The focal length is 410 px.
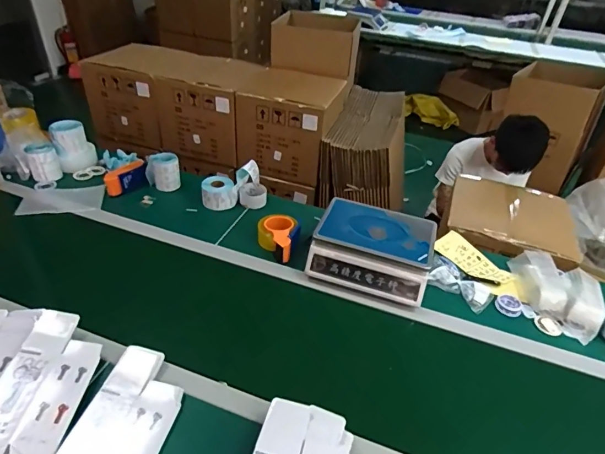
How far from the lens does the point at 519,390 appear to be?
1.214 m

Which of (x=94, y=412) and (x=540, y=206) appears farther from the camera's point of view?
(x=540, y=206)

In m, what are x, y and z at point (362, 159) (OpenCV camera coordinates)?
(0.243, -0.274, 1.647)

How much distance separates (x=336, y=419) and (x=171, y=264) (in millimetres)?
813

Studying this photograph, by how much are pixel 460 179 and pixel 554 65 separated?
1116 mm

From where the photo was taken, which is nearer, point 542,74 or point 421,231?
point 421,231

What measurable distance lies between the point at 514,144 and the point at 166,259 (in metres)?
1.378

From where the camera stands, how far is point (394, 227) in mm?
1041

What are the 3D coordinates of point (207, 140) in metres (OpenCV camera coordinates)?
(-0.443, -0.404, 1.891)

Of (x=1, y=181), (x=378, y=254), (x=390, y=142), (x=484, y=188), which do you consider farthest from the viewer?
(x=390, y=142)

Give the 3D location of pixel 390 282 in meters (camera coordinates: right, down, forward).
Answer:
(0.201, 0.128, 0.929)

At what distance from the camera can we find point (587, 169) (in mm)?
2216

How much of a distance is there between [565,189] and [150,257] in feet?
7.016

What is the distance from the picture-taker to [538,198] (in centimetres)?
140.3

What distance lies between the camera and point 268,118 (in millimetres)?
1665

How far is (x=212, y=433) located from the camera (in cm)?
68.9

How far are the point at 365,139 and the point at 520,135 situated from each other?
0.601 meters

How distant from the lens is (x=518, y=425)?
47.79 inches

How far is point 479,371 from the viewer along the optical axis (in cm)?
126.5

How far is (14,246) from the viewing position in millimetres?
1222

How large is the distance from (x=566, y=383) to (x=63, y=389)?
1.255m

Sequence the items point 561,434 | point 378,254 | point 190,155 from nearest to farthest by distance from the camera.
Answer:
point 378,254
point 561,434
point 190,155

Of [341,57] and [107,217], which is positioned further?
[341,57]
